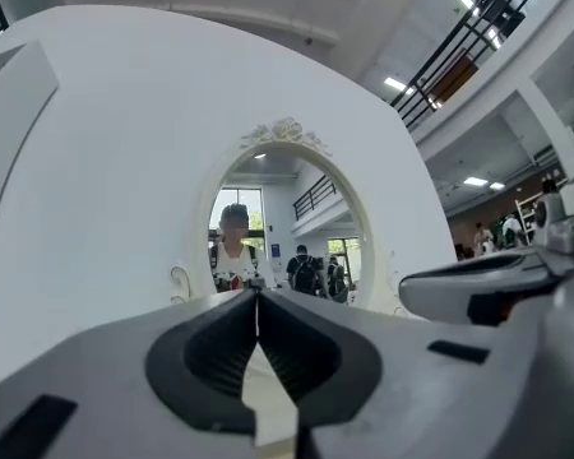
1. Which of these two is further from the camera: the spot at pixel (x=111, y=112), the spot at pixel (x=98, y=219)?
When the spot at pixel (x=111, y=112) and the spot at pixel (x=98, y=219) are compared by camera distance, the farther is the spot at pixel (x=111, y=112).
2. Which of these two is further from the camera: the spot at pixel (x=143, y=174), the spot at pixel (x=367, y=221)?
When the spot at pixel (x=143, y=174) and the spot at pixel (x=367, y=221) are compared by camera distance, the farther is the spot at pixel (x=367, y=221).
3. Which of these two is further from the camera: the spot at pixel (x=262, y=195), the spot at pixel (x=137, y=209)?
When the spot at pixel (x=262, y=195) and the spot at pixel (x=137, y=209) are compared by camera distance, the farther is the spot at pixel (x=262, y=195).
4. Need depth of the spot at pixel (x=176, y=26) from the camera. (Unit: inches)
The camera depth at the spot at pixel (x=176, y=26) is 24.1 inches.
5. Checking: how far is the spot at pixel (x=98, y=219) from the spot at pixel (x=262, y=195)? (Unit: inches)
The spot at pixel (x=98, y=219) and the spot at pixel (x=262, y=195) sit about 17.2 inches from each other.
